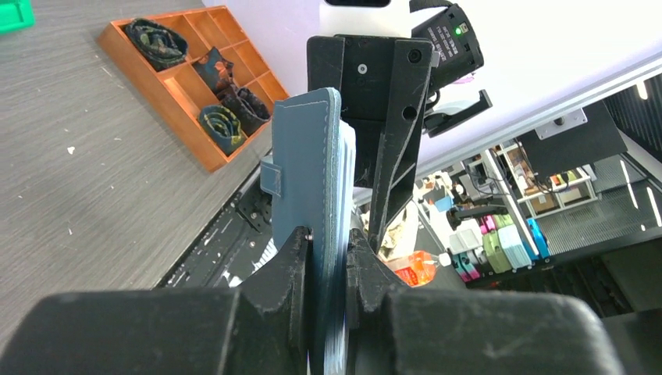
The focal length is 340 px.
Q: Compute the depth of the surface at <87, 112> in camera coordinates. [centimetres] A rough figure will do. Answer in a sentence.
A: Measured from the camera, the surface at <87, 112> is 45cm away.
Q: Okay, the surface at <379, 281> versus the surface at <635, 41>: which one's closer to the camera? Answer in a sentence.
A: When the surface at <379, 281> and the surface at <635, 41> are compared by distance to the camera, the closer is the surface at <379, 281>.
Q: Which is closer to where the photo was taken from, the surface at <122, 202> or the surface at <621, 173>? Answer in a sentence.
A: Between the surface at <122, 202> and the surface at <621, 173>, the lens is nearest to the surface at <122, 202>.
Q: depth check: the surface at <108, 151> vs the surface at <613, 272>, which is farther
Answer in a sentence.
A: Seen from the camera, of the surface at <108, 151> and the surface at <613, 272> the further one is the surface at <613, 272>.
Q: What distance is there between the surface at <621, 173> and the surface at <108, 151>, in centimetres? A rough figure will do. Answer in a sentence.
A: The surface at <621, 173> and the surface at <108, 151> sit about 535cm from each other.
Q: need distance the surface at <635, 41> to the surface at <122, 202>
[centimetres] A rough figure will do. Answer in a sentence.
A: The surface at <122, 202> lies at a distance from the surface at <635, 41> of about 98cm.
